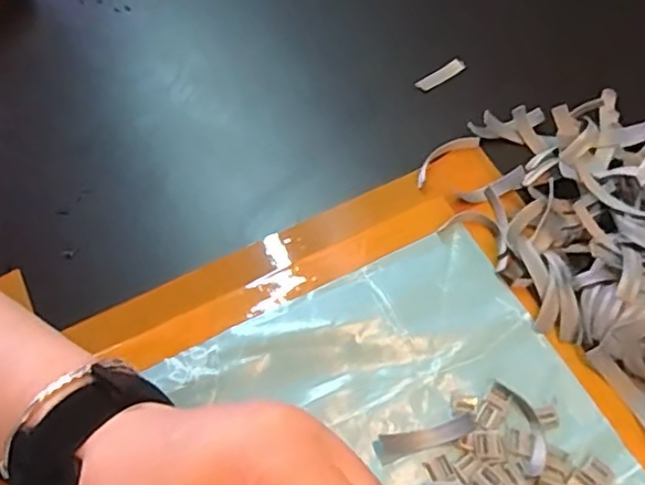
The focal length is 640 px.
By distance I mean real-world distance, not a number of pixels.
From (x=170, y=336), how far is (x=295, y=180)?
0.119 metres

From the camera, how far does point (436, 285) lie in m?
0.366

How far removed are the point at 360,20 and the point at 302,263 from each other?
8.19 inches

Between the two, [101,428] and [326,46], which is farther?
[326,46]

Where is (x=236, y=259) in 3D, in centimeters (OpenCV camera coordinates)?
(-5.0, 0.9, 36.8)

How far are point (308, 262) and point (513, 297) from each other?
0.114m

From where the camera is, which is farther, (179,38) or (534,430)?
(179,38)

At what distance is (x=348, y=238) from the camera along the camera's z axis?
0.378 m

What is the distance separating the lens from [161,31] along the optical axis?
450 mm

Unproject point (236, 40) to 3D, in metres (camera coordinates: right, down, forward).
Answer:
(-0.060, -0.142, 0.434)

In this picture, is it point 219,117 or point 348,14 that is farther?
point 348,14

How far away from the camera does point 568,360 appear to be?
0.352m

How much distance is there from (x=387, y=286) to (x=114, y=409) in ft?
0.572

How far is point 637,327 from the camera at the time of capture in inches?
13.02

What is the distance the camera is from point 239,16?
1.456 feet

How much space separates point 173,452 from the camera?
204 millimetres

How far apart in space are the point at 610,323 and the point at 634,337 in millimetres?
13

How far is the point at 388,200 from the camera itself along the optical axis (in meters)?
0.391

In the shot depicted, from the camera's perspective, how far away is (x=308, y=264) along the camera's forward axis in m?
0.370

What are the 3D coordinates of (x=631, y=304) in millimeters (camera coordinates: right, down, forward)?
(153, 30, 337)

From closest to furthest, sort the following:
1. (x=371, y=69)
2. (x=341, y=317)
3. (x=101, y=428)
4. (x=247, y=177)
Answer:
(x=101, y=428), (x=341, y=317), (x=247, y=177), (x=371, y=69)

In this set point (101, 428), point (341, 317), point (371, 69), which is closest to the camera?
point (101, 428)

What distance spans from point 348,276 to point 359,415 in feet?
0.246
